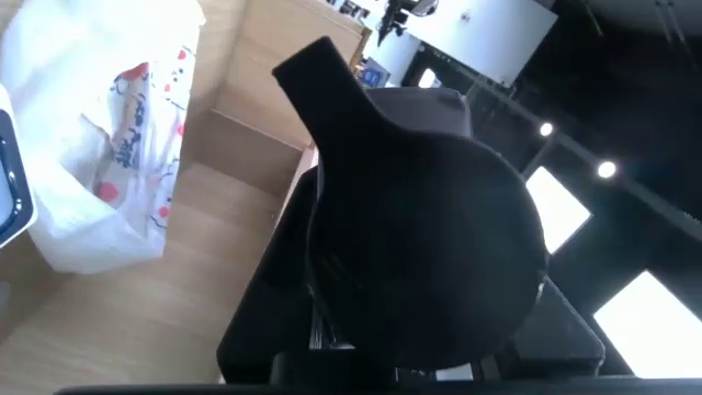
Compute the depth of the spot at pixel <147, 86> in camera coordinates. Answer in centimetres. 41.3 centimetres.
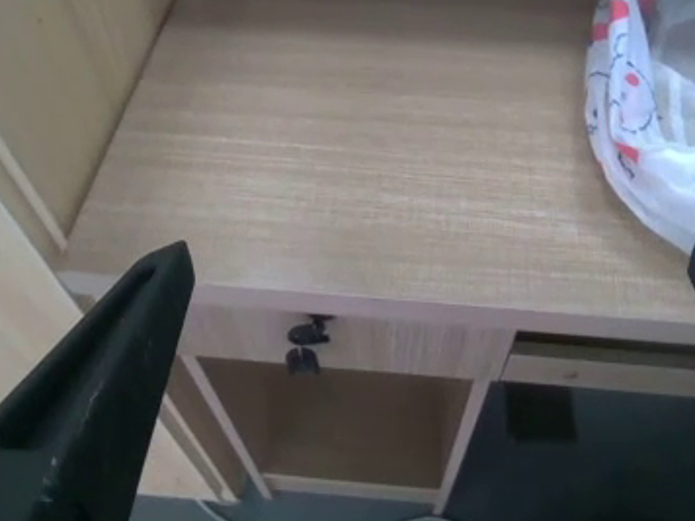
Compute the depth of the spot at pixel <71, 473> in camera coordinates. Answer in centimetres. 8.1 centimetres.
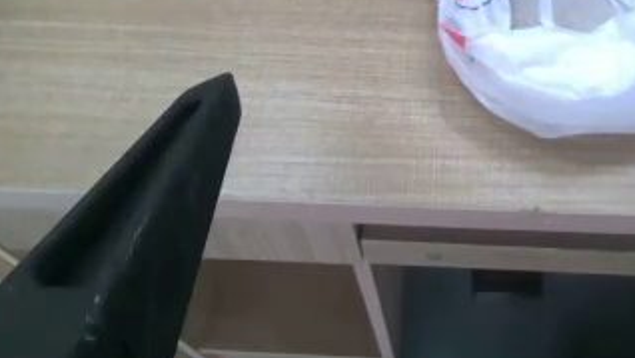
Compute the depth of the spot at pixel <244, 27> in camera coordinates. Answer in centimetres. 46.8 centimetres.
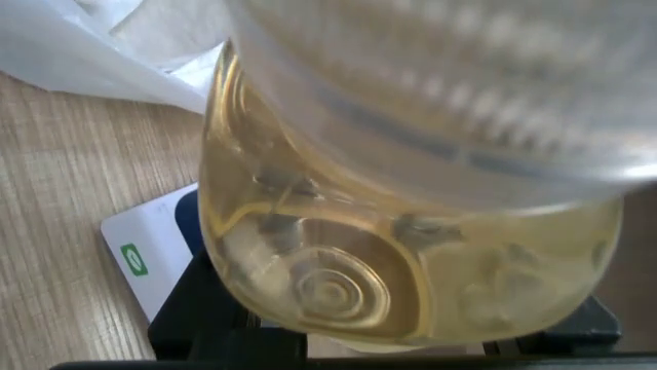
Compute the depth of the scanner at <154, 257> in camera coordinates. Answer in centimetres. 15.8 centimetres.
